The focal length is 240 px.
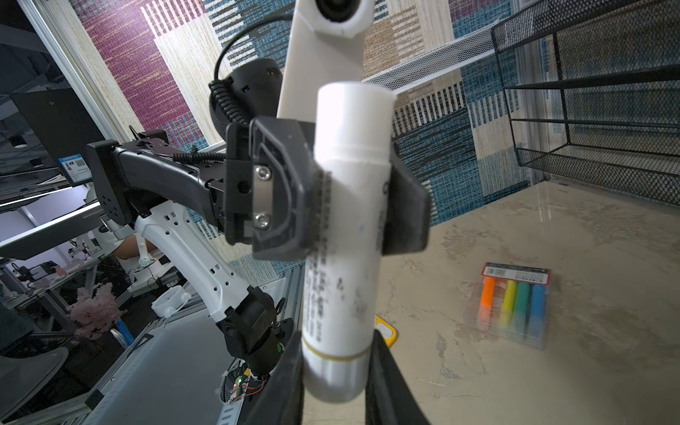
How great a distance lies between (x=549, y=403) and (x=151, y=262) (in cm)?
140.8

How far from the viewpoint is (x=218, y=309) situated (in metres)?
0.38

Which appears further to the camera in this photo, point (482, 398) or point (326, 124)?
point (482, 398)

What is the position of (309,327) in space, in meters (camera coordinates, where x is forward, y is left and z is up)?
(0.075, 0.009, -0.035)

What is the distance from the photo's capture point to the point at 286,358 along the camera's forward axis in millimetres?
77

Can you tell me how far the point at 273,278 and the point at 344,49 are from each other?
0.72 m

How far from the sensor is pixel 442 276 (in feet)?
1.59

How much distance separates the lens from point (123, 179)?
33.1 centimetres

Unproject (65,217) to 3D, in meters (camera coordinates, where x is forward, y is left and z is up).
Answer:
(0.661, 0.749, -0.021)

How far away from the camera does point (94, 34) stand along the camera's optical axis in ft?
1.80

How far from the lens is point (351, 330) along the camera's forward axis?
0.07 meters

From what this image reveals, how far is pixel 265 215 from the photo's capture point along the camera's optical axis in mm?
117

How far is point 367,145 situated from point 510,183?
32.16 inches

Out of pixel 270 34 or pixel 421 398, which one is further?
pixel 270 34

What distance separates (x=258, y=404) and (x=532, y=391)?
35.8 centimetres

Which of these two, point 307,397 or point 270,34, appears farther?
point 270,34

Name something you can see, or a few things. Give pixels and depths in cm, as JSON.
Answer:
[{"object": "white glue stick", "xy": [349, 265], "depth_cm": 6.8}]

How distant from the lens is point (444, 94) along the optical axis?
62.5 centimetres
